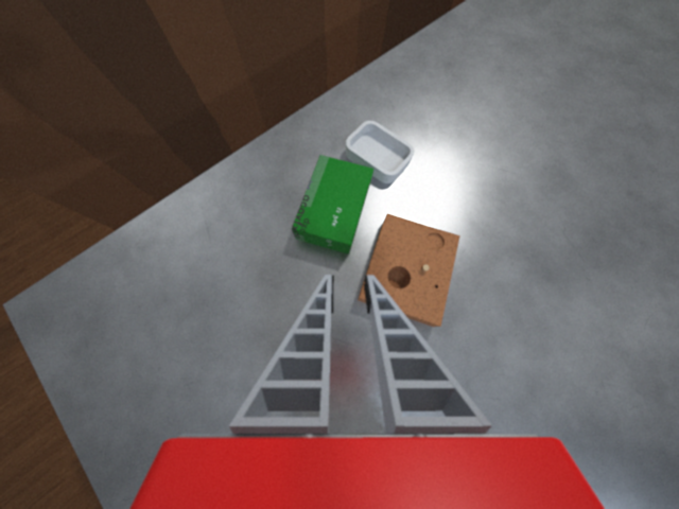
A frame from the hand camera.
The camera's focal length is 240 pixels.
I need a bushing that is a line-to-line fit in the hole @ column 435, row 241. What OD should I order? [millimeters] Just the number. 22
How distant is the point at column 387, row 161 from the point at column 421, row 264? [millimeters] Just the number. 161
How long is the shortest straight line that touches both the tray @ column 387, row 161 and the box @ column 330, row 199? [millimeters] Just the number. 13
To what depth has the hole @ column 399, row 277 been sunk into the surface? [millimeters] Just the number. 20
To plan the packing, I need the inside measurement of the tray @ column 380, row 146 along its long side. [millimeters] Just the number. 78
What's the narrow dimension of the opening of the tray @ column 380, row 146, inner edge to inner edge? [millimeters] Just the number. 52
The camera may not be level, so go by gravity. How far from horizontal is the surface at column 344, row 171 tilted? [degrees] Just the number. 0
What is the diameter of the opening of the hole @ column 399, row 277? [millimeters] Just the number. 27
